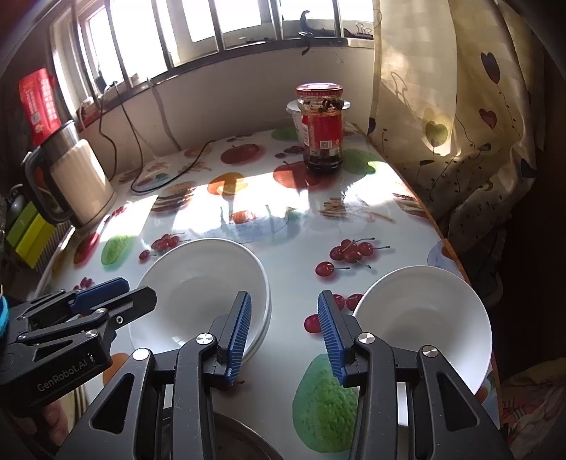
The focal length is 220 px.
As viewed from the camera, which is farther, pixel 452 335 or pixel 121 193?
pixel 121 193

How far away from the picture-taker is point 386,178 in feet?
0.974

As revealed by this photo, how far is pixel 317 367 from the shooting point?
0.507 feet

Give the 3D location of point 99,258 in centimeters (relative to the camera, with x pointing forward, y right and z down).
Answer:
(27.5, -31.4, 3.1)

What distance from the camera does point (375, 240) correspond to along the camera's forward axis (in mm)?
228

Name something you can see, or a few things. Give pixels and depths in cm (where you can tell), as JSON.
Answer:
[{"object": "single white bowl", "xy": [425, 318], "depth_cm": 13.2}, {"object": "curtain", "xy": [453, 124], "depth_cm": 25.7}, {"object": "electric kettle", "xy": [76, 180]}, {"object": "red-lidded jar", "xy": [322, 131], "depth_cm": 27.0}]

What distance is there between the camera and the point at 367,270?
0.677ft

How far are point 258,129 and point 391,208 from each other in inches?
15.49

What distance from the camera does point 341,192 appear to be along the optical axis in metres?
0.287

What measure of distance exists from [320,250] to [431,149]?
320 mm

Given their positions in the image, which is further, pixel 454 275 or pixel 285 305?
pixel 285 305

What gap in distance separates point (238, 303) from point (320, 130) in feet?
0.845

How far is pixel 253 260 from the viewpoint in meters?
0.148

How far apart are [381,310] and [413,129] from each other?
0.381 metres

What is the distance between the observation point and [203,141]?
0.514 metres

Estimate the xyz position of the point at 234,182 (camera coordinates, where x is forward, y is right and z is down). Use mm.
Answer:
(340, -79, -94)

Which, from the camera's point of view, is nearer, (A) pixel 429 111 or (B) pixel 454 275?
(B) pixel 454 275

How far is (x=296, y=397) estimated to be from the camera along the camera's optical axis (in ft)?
0.460
